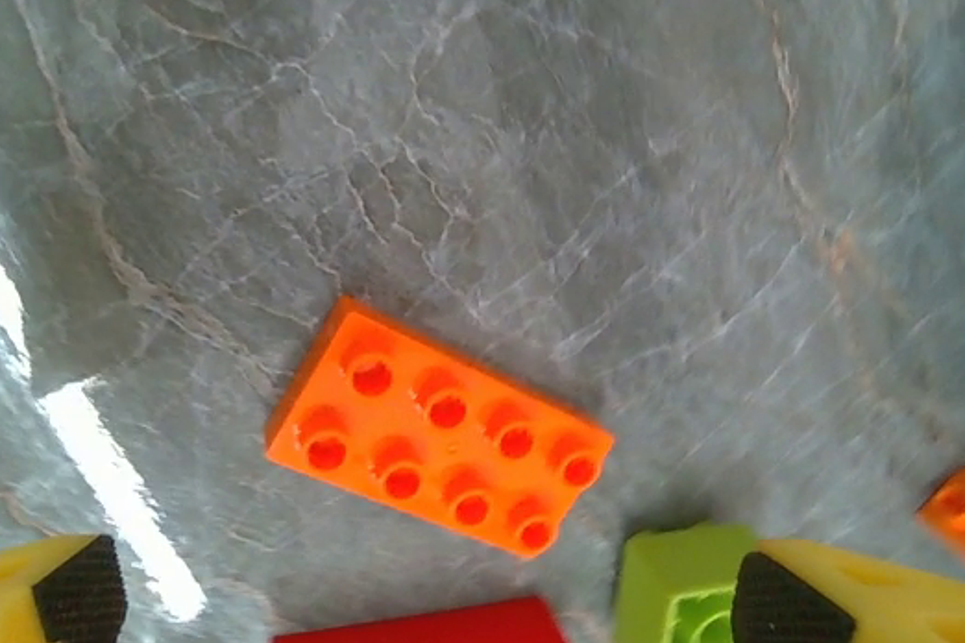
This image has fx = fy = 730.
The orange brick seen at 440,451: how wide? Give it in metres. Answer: roughly 0.032 metres
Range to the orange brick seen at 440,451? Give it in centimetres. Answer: roughly 13.8 centimetres
